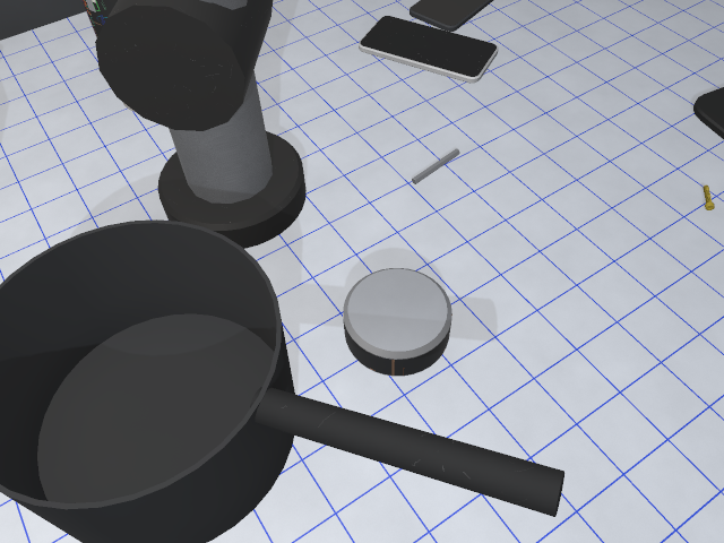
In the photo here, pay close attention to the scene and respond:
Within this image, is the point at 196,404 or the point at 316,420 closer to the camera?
the point at 316,420

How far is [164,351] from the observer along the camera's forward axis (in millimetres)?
516

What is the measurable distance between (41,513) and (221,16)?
320 mm

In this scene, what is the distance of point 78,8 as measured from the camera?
2.704 ft

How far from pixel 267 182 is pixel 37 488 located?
0.993ft

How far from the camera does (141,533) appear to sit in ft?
1.243

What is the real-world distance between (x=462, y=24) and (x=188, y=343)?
0.518m

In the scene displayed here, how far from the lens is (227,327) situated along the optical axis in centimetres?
52.8

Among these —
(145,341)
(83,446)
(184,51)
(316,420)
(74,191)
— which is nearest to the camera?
(316,420)

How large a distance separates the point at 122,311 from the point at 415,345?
0.236 metres

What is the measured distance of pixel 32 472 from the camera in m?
0.447

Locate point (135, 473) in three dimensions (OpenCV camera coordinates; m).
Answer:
(-0.161, 0.143, 0.456)

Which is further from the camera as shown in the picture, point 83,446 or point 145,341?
point 145,341

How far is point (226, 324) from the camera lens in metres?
0.530

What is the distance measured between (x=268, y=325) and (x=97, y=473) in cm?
15.9

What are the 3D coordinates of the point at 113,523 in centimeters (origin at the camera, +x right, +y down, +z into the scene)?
(-13.8, 14.0, 35.6)

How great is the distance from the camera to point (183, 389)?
0.495m

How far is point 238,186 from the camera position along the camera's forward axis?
0.557 meters

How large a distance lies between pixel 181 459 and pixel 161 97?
26.0 cm

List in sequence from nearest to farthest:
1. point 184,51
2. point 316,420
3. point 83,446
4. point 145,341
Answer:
point 316,420 < point 184,51 < point 83,446 < point 145,341

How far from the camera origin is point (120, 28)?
1.372ft

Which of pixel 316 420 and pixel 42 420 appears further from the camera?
pixel 42 420

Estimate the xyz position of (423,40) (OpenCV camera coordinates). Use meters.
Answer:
(0.073, -0.273, 0.758)
